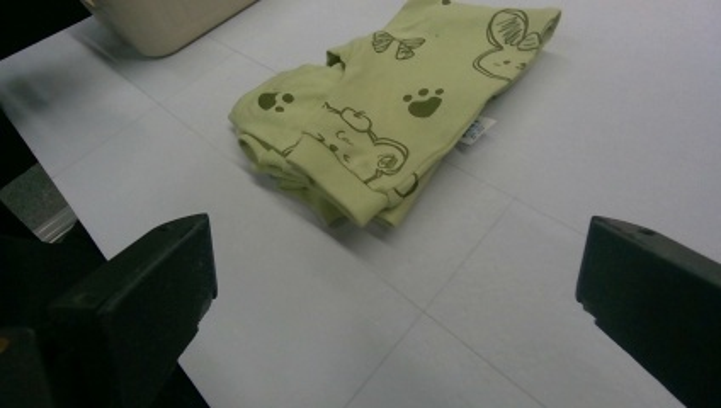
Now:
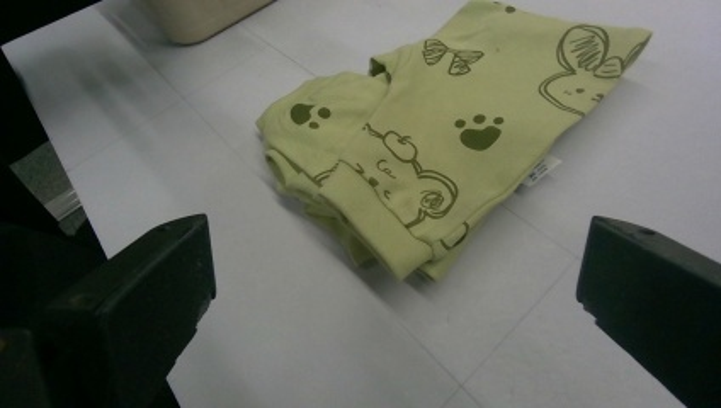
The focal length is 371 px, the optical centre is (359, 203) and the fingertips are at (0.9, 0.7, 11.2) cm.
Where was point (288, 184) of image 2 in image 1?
[260, 161]
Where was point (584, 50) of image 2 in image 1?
[508, 29]
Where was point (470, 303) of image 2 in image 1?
[426, 244]
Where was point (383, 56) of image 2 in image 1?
[337, 49]
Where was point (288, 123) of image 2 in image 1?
[256, 109]
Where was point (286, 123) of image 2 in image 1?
[255, 110]
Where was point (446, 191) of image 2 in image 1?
[399, 153]
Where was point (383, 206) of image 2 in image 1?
[343, 167]
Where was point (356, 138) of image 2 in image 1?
[316, 115]
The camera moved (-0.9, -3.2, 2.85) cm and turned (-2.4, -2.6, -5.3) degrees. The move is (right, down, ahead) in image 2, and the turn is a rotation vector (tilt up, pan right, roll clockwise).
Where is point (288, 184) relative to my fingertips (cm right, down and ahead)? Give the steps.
Same point in image 1: (260, 161)
Lens distortion: small
Without the rotation = (260, 161) rotated by (2.4, 2.6, 5.3) degrees = (282, 138)
Shift in y = 138 - 184 = -46 px
Pixels from centre = 138 - 203 = -65 px
Depth = (focal length × move down - pixels from centre × move ahead) / shift = (371 × (-3.2) - (-65) × 2.85) / (-46) = (-1187.2 - (-185.25)) / (-46) = -1001.95 / (-46) = 21.8 cm
Right of the camera = (x - centre x) × depth / focal length = (288 - 359) × 21.8 / 371 = -4.2 cm
Down from the camera = (y - centre y) × depth / focal length = (184 - 203) × 21.8 / 371 = -1.1 cm
Offset = (right, down, depth) - fingertips = (-4.2, -1.1, 21.8) - (0.9, 0.7, 11.2) = (-5.1, -1.8, 10.6) cm
If I closed now, would that point be between the fingertips? no
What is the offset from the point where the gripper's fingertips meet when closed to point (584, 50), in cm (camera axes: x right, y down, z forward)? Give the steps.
Same point in image 1: (508, 29)
Lens distortion: small
Without the rotation = (508, 29) rotated by (2.4, 2.6, 5.3) degrees = (548, 22)
Shift in x = 548 - 584 = -36 px
Pixels from centre = 548 - 359 = 189 px
Depth = (focal length × move right - pixels from centre × move ahead) / shift = (371 × (-0.9) - 189 × 2.85) / (-36) = (-333.9 - 538.65) / (-36) = -872.55 / (-36) = 24.2 cm
Right of the camera ≈ 14.8 cm
Down from the camera ≈ -10.1 cm
Offset = (right, down, depth) - fingertips = (14.8, -10.1, 24.2) - (0.9, 0.7, 11.2) = (13.9, -10.8, 13.0) cm
If I closed now, would that point be between the fingertips? no
